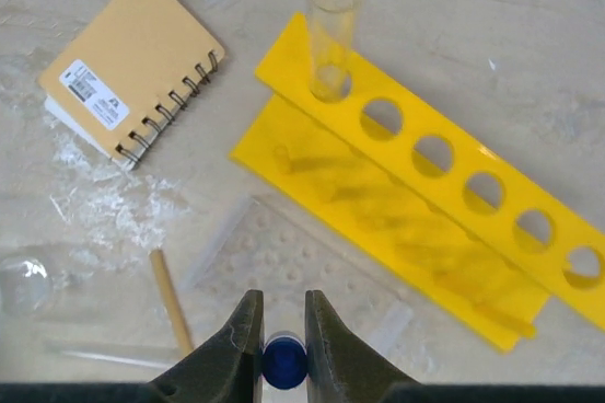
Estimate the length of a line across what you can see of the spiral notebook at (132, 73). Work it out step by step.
True size ≈ 8.3 cm
Edge pixels: (85, 28), (176, 115)
Apparent size = √((176 - 85)² + (115 - 28)²) = 126 px
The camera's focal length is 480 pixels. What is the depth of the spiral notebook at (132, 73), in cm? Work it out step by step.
Distance from the camera = focal length · true size / apparent size = 480 · 8.3 / 126 = 31.6 cm
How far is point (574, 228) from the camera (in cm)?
23.8
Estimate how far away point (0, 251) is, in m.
0.336
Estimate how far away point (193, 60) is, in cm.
31.4
